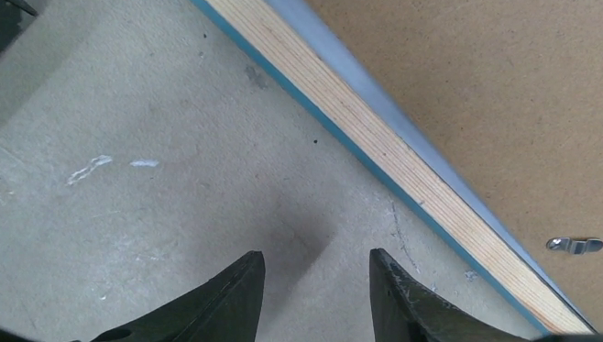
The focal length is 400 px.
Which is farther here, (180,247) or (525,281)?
(525,281)

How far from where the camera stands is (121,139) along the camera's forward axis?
0.152 metres

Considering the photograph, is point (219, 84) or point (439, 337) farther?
point (219, 84)

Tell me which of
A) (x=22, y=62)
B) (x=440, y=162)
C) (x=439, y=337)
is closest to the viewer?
(x=439, y=337)

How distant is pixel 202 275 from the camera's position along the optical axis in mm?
162

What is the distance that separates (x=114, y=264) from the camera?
0.156 meters

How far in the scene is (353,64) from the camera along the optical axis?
0.527 ft

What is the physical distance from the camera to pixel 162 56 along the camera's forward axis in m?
0.151

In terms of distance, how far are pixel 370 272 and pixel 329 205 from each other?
0.109 ft

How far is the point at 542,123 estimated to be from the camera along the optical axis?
162 mm

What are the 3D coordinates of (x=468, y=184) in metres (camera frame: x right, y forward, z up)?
(0.077, 0.175, -0.006)

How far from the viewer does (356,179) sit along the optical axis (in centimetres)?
17.0

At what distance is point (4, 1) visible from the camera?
123mm

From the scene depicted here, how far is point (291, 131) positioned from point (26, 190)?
98 millimetres

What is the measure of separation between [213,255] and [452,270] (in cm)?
11.2

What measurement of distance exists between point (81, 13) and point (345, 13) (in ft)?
0.310

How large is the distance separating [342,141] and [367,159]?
13mm

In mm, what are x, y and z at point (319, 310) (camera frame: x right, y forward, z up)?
(8, 173, -62)

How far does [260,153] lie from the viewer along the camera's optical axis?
0.161 m

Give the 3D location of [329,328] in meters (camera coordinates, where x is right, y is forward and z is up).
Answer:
(0.013, 0.175, -0.072)

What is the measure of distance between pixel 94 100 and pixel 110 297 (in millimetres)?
75

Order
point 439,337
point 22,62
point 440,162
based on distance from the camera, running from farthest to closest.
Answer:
point 440,162, point 22,62, point 439,337
